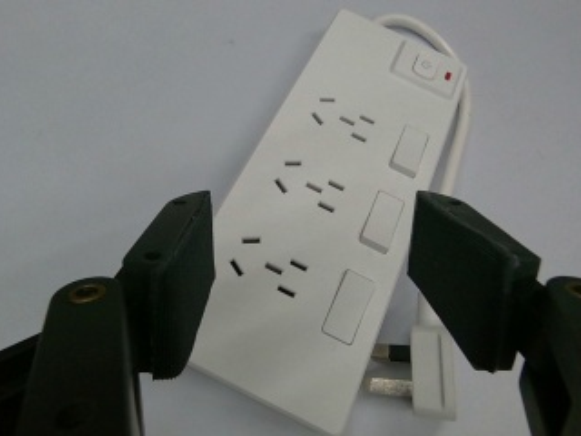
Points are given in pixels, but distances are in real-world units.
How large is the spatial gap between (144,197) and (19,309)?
0.242 ft

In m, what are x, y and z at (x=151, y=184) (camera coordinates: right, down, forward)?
(-0.071, -0.017, 0.202)

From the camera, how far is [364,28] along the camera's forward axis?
22.8cm

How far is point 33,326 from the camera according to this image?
16.9cm

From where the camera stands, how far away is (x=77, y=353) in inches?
2.24

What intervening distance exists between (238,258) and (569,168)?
8.42 inches

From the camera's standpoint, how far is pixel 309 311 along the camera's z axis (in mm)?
164

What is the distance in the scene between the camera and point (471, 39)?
0.894 ft

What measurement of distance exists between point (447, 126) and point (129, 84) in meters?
0.178

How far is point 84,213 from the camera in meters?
0.191

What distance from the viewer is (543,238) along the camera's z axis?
22.2 centimetres

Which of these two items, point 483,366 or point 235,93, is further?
point 235,93

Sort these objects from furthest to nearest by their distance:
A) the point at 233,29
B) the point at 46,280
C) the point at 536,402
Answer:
the point at 233,29 → the point at 46,280 → the point at 536,402

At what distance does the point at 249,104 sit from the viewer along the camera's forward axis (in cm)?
22.8

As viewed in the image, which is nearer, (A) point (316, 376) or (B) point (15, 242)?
(A) point (316, 376)

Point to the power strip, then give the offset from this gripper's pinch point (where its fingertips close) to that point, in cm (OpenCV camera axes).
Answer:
(329, 208), offset (1.0, -1.2, 7.1)

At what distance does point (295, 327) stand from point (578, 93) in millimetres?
259

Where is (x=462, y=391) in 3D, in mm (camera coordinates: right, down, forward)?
(80, 81, 184)
